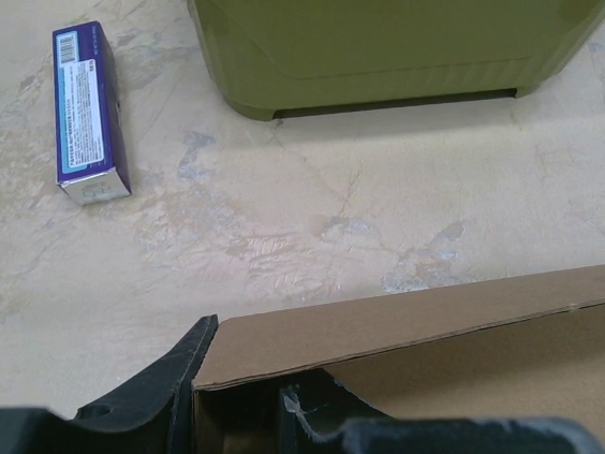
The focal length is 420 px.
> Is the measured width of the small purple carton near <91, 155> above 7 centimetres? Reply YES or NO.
NO
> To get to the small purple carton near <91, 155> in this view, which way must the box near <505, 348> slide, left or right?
left
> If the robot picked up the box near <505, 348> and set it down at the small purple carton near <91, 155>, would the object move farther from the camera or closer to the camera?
farther
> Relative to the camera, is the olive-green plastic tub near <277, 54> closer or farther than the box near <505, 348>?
farther
